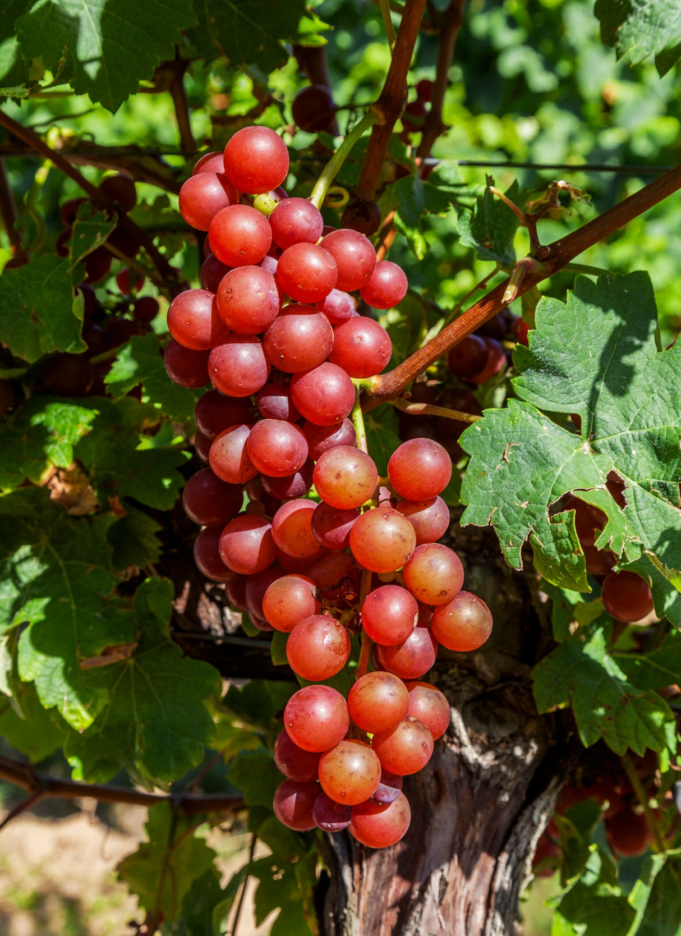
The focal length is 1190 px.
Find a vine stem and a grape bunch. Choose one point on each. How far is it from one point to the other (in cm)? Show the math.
Vine stem: pixel (340, 158), depth ≈ 35.7 cm
Grape bunch: pixel (350, 519), depth ≈ 33.0 cm
Gap in the image plane ≈ 10.7 cm
Depth gap = 35.7 - 33.0 = 2.7 cm
Total distance = sqrt(gap in the image plane^2 + depth gap^2) = sqrt(10.7^2 + 2.7^2) = 11.0 cm
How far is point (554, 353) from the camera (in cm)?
36.1
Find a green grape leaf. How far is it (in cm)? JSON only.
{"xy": [147, 703], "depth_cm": 44.6}
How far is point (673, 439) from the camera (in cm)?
35.3
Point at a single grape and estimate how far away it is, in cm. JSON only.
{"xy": [248, 299], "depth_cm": 32.4}
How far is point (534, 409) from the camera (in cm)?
36.0
